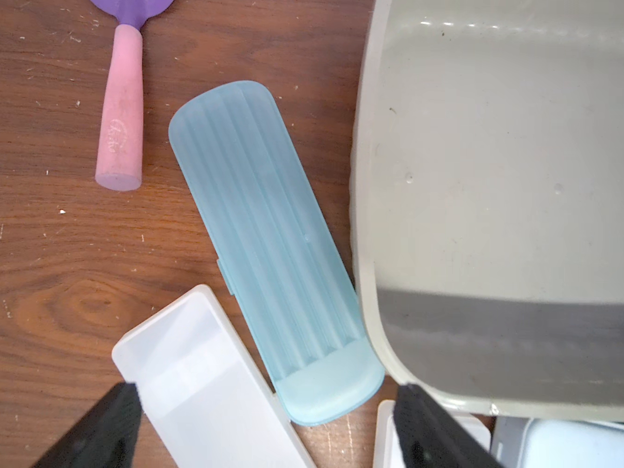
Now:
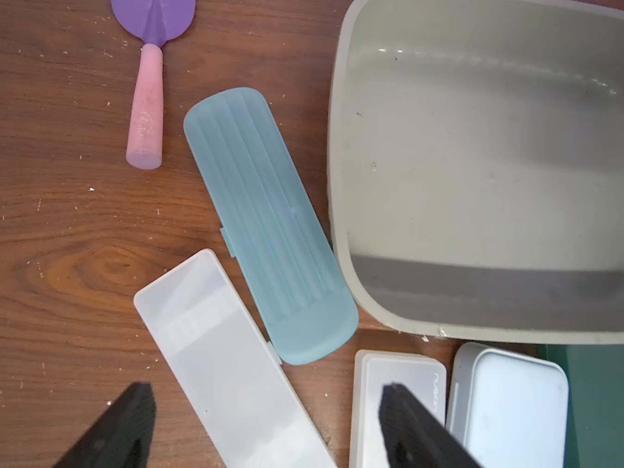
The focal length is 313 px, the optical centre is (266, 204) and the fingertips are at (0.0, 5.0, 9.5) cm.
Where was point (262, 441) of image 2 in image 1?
out of view
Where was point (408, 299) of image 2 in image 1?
[446, 345]
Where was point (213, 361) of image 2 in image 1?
[209, 423]
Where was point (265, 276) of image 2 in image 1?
[270, 316]
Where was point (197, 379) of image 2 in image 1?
[191, 446]
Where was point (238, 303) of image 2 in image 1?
[237, 352]
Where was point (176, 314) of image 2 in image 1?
[165, 366]
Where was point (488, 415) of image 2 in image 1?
out of view
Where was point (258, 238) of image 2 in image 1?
[262, 270]
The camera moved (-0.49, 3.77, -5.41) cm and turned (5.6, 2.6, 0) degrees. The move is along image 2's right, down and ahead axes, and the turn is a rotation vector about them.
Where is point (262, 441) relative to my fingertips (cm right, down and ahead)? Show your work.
Match in image 1: out of view, so can't triangulate
Depth ≈ 24.4 cm
Right of the camera ≈ -0.3 cm
Down from the camera ≈ 17.2 cm
Offset = (right, down, depth) − fingertips = (-0.3, 17.2, 24.4) − (0.0, 5.0, 9.5) = (-0.3, 12.2, 14.9) cm
Between the fingers? no
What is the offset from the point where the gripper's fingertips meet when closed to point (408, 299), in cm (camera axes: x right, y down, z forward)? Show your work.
Match in image 1: (446, 345)
Lens distortion: small
Corrected for the turn = (446, 345) rotated by (-5.6, -2.6, 0) degrees = (436, 379)
Shift in y = 379 − 299 = 80 px
Pixels from centre = 379 − 204 = 175 px
Depth = (focal length × move down − pixels from centre × move ahead) ÷ shift = (313 × 3.77 − 175 × (-5.41)) ÷ 80 = (1180.01 − (-946.75)) ÷ 80 = 2126.76 ÷ 80 = 26.6 cm
Right of the camera ≈ 12.1 cm
Down from the camera ≈ 7.5 cm
Offset = (right, down, depth) − fingertips = (12.1, 7.5, 26.6) − (0.0, 5.0, 9.5) = (12.1, 2.5, 17.1) cm
Between the fingers? no
